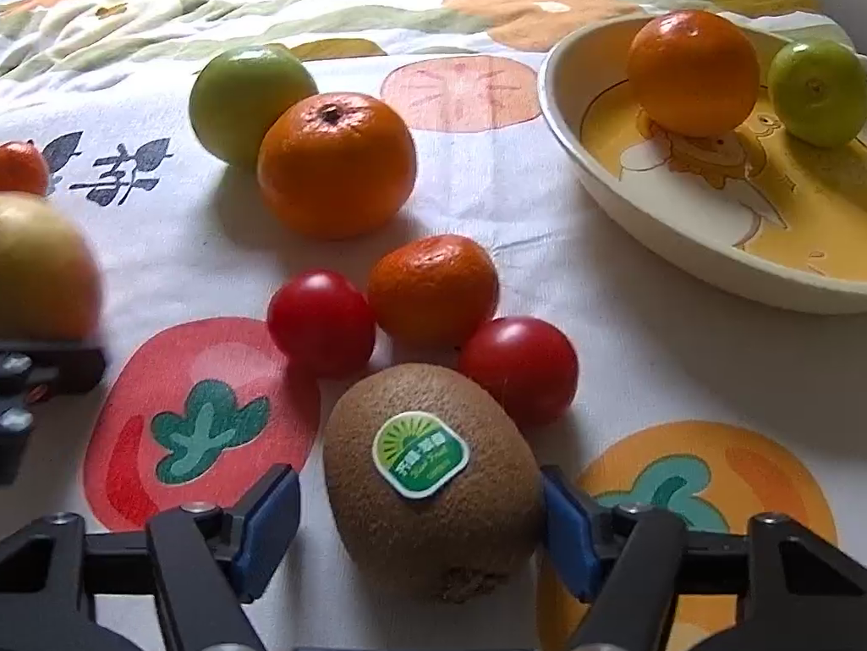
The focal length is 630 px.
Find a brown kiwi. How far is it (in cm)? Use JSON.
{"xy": [434, 477], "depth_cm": 11.8}
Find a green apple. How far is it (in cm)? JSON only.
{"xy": [252, 100], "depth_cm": 23.7}
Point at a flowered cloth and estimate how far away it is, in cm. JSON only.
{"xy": [700, 358], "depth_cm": 19.1}
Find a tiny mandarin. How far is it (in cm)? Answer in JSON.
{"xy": [15, 168], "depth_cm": 25.1}
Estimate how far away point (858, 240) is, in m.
0.211
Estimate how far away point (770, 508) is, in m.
0.156
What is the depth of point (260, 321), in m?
0.213
